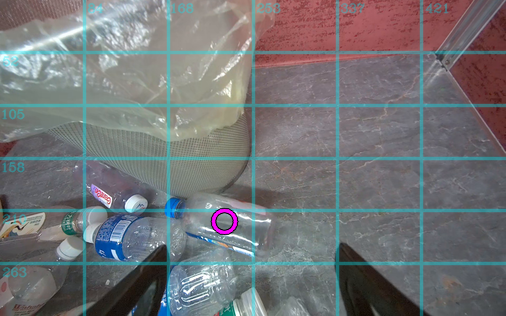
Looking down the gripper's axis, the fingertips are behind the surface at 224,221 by thirteen centimetres.
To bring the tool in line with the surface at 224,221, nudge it left.
